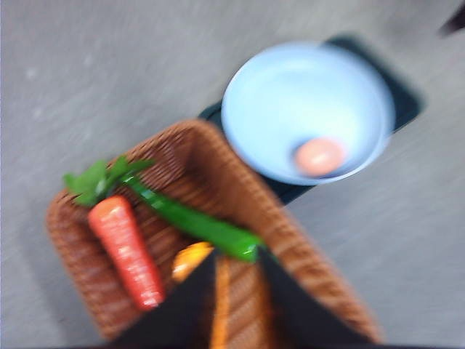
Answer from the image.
As seen in the frame, should the carrot be carried up or down to reach the brownish-pink egg?
a: down
b: up
b: up
From the camera's view, to reach the long green pepper, which way must the brownish-pink egg travel horizontally?
a: right
b: left
b: left
To land on the light-blue plate seen at (305, 94), should the brown wicker basket seen at (218, 181) move up or down on screen?
a: up
b: down
a: up
Which way, left or right, should the brownish-pink egg be dragged across the image to reach the carrot?
a: right
b: left
b: left
Which horizontal direction in the frame leads the brownish-pink egg to the brown wicker basket seen at (218, 181)?
a: right
b: left
b: left
Could you check if the light-blue plate seen at (305, 94) is to the left or right of the long green pepper in this image?
a: left
b: right
b: right
To be centred horizontally in the shot, must the flat black tray seen at (403, 102) move to the right or to the left?
a: left
b: right
a: left
Direction check: does moving the corn cob to the brownish-pink egg mean going left or right in the image?
a: right
b: left
a: right
